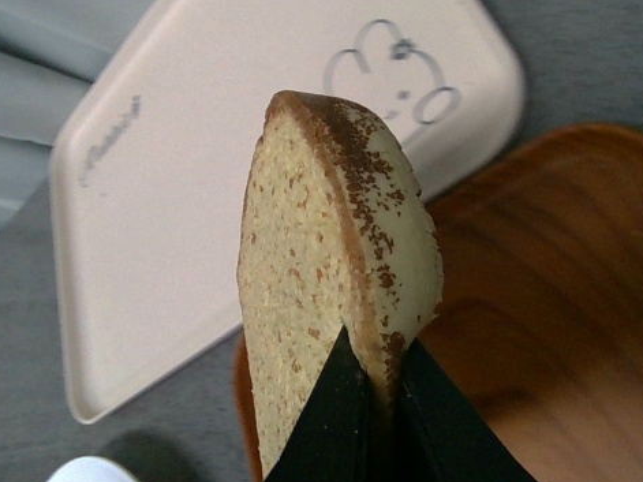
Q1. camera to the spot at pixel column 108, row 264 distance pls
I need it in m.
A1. 0.42 m

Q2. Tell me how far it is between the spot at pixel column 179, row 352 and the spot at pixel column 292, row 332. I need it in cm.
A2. 24 cm

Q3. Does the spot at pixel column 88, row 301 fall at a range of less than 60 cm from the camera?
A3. yes

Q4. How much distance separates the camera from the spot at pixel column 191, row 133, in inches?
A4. 15 in

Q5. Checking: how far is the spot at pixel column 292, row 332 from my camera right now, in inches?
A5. 5 in

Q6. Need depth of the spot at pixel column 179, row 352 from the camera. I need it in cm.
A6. 34 cm

